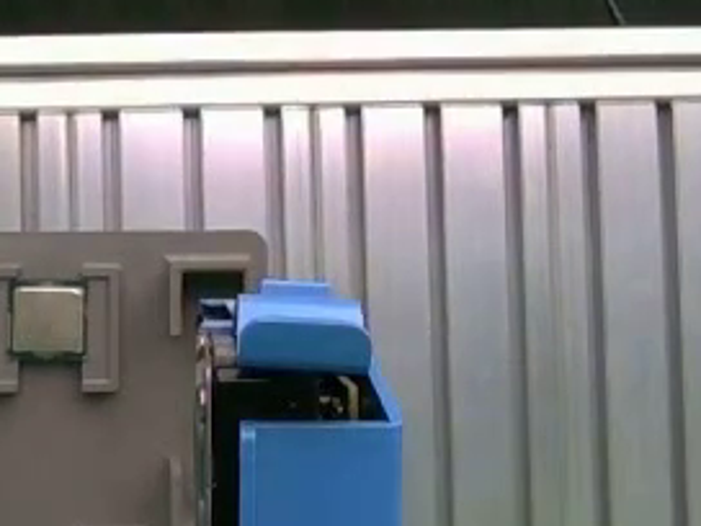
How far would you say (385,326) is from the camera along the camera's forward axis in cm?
50.6

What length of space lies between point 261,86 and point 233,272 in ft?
0.33

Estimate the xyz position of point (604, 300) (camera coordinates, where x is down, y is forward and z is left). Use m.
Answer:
(0.018, 0.529, -0.125)

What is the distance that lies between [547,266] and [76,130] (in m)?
0.24

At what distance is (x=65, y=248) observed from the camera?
0.47 metres

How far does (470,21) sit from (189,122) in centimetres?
93.5

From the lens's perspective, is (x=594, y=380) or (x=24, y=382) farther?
(x=594, y=380)

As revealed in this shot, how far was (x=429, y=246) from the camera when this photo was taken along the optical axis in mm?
514

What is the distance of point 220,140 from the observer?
494mm

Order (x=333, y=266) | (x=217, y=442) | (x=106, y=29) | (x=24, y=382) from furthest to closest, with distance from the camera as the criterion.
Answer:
1. (x=106, y=29)
2. (x=333, y=266)
3. (x=24, y=382)
4. (x=217, y=442)

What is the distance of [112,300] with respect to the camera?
470 mm

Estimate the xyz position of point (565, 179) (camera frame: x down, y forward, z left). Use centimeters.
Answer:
(-4.2, 52.6, -10.6)

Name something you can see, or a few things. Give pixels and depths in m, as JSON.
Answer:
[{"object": "slatted tabletop", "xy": [681, 370], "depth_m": 0.536}, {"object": "grey fixture plate", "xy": [39, 473], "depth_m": 0.471}, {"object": "small square chip", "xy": [50, 323], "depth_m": 0.460}]

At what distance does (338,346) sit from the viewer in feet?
0.41

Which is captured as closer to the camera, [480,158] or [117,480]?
[117,480]

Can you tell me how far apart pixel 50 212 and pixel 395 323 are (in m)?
0.18

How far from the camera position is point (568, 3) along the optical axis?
1.39 m

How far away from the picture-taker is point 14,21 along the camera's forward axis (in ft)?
4.10
